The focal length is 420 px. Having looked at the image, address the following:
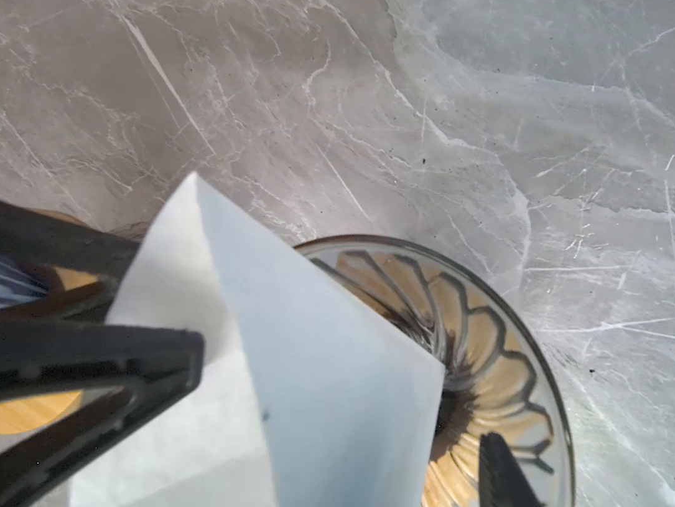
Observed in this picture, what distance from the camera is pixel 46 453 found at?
97 mm

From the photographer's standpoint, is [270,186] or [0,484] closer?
[0,484]

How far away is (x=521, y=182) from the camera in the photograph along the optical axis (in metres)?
0.27

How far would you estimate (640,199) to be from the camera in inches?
9.84

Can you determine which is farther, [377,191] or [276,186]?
[276,186]

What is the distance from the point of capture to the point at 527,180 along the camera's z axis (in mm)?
271

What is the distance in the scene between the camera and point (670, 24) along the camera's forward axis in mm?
245

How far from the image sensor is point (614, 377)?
0.832ft

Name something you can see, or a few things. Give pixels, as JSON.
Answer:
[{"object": "ribbed glass dripper", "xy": [489, 347]}, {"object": "white paper coffee filter", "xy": [341, 372]}]

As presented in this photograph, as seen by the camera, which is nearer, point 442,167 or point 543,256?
point 543,256

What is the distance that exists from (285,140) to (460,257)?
152 millimetres

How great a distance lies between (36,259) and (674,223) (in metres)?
0.32

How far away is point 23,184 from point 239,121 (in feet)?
0.58

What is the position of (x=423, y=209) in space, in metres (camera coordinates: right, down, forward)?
(0.062, -0.030, 0.291)

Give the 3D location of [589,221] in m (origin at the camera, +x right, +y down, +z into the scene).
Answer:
(0.172, -0.020, 0.259)

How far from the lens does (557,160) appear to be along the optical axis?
0.27 m

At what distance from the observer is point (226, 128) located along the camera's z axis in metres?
0.33

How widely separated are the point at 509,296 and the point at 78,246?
23.9 centimetres
